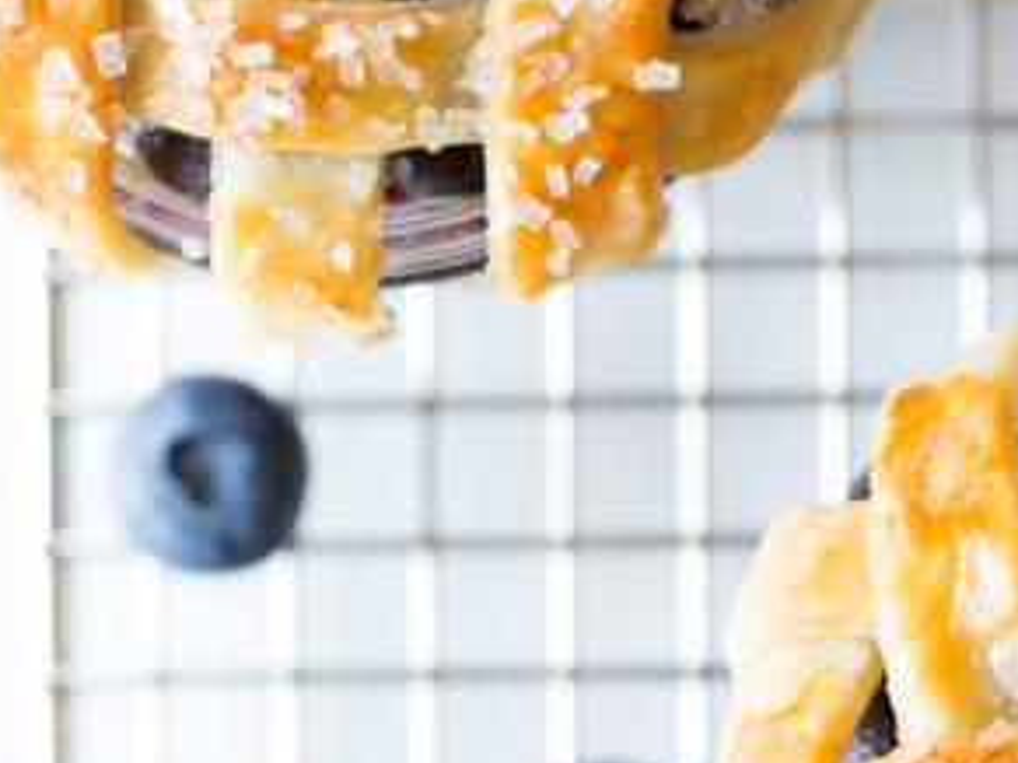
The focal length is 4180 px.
What's the distance to the fresh blueberry at pixel x=208, y=474 from the camera position? Roughly is fine.
Answer:
32 cm
